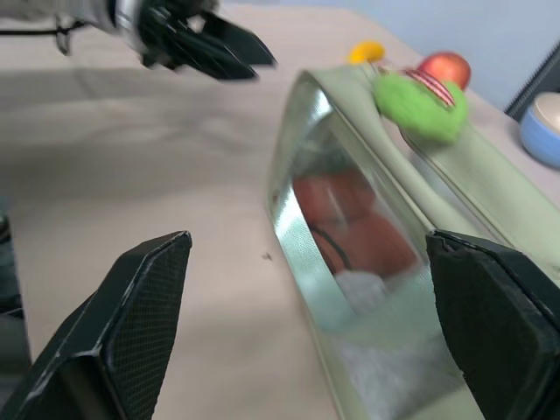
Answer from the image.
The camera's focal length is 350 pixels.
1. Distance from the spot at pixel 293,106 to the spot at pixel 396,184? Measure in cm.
11.1
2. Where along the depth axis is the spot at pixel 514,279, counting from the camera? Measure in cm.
6.7
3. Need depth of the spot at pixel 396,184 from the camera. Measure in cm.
19.2
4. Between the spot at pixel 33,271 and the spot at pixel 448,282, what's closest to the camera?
spot at pixel 448,282
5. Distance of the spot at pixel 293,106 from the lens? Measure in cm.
26.5
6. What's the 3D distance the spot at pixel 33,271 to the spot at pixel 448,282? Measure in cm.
26.7
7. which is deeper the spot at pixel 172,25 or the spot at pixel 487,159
spot at pixel 172,25
